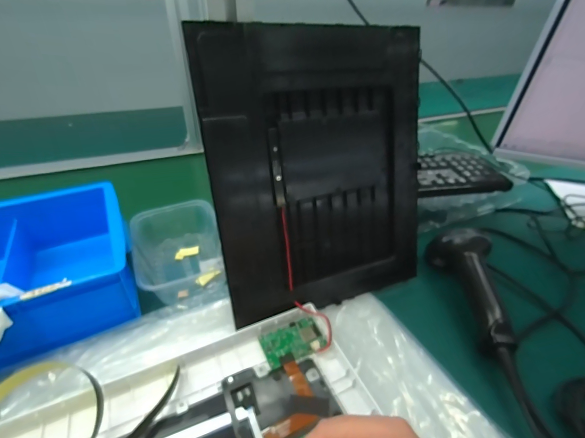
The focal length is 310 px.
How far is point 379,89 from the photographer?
0.328 meters

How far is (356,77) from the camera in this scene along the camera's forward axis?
313 millimetres

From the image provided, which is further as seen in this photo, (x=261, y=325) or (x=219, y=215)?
(x=261, y=325)

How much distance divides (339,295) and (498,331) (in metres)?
0.166

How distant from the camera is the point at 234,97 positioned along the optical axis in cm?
26.7

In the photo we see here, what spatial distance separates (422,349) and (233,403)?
0.200 metres

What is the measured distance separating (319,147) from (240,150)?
85mm

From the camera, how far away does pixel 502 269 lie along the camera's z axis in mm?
427

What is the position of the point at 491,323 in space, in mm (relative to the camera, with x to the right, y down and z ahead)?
(210, 111, 328)

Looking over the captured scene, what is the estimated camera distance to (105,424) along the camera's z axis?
0.855 feet

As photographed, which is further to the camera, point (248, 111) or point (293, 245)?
point (293, 245)

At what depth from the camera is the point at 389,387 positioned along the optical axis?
29.6 cm

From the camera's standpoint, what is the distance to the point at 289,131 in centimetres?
29.8

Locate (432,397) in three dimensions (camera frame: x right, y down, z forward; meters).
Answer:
(0.130, 0.166, 0.289)

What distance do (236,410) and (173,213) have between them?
0.968 ft

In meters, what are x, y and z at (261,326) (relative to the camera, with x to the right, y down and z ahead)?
(-0.033, 0.114, 0.330)

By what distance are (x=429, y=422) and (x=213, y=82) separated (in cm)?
34.4

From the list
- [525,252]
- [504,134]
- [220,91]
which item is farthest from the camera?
[504,134]

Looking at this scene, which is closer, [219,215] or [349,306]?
[219,215]

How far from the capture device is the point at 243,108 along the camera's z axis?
273 millimetres

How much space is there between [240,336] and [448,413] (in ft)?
0.672

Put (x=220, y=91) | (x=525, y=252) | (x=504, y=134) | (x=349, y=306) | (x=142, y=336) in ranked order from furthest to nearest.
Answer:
(x=504, y=134), (x=525, y=252), (x=349, y=306), (x=142, y=336), (x=220, y=91)

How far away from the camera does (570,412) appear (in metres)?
0.284
